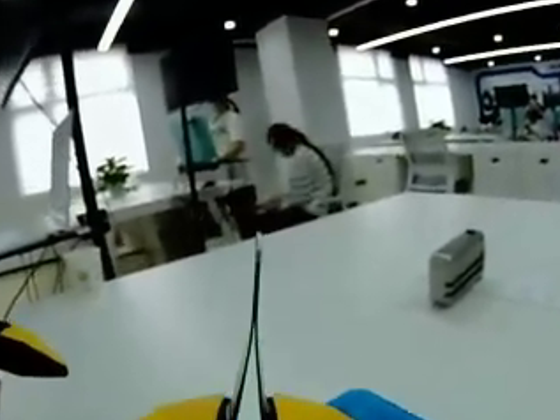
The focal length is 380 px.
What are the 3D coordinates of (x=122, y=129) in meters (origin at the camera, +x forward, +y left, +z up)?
(4.169, 1.891, 0.988)

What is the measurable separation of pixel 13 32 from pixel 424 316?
0.990 metres

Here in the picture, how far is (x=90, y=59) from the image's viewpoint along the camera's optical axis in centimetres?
384.9

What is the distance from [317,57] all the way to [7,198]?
3.981m

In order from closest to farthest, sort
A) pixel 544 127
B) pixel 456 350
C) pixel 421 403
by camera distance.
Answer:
1. pixel 421 403
2. pixel 456 350
3. pixel 544 127

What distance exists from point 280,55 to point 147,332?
4.164m

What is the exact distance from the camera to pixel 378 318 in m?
0.423

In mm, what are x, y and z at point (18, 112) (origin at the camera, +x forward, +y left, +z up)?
(3414, 2972, 1158)

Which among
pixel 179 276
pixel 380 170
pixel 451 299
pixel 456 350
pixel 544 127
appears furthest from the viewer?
pixel 544 127

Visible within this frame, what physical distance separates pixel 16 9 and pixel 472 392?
1.030 metres

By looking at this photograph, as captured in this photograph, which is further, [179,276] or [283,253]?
[283,253]

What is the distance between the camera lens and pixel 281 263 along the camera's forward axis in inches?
26.34

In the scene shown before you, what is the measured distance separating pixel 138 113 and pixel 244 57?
1.656 m

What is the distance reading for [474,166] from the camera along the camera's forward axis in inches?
98.20

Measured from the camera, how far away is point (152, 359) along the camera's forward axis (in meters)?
0.382

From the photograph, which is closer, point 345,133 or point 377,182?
point 377,182

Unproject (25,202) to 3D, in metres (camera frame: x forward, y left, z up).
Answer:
(3.543, 2.886, 0.102)

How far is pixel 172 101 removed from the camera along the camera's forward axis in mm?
1943

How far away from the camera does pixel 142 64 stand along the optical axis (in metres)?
4.243

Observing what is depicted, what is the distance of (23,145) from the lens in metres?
3.493

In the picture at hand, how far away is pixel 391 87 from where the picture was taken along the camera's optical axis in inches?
217.63

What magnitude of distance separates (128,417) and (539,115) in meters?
6.111
